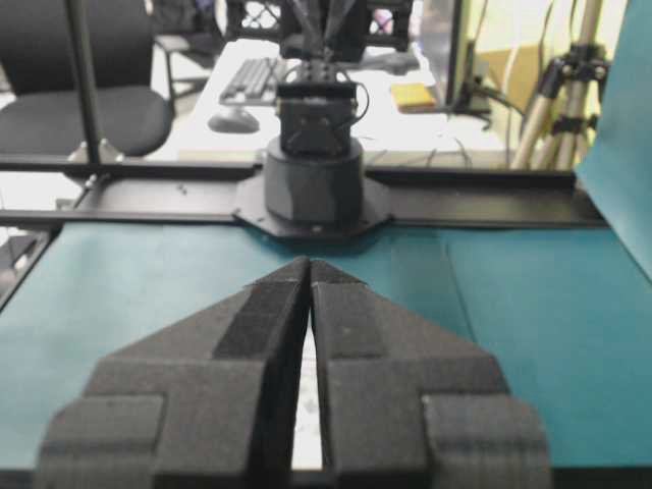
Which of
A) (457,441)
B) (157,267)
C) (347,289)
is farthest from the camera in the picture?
(157,267)

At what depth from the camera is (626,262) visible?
0.730 m

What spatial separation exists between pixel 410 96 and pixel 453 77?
0.083 metres

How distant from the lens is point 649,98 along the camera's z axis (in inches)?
27.02

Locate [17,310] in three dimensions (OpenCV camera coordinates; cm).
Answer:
(-28.7, 5.3, 62.4)

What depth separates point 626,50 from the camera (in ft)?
2.406

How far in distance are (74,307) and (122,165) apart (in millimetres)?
297

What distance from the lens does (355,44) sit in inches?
24.40

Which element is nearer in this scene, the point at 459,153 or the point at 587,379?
the point at 587,379

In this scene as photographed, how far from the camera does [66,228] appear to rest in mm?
754

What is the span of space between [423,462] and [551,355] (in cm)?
55.3

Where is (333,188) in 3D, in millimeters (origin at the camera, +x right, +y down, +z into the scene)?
(13, -71, 727)

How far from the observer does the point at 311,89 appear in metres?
0.715

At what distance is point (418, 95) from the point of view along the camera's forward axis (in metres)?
1.212

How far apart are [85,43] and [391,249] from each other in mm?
463

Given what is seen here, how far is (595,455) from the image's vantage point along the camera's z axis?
1.612 ft

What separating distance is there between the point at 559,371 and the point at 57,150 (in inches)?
47.86

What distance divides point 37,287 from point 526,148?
69.8cm

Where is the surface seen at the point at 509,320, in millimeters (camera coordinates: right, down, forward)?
(179, 63, 632)

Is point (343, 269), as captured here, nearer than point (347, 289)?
No

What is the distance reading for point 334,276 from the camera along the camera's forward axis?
0.135 meters

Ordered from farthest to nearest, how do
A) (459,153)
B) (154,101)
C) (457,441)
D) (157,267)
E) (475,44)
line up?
1. (154,101)
2. (475,44)
3. (459,153)
4. (157,267)
5. (457,441)

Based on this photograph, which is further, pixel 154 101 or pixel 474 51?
pixel 154 101
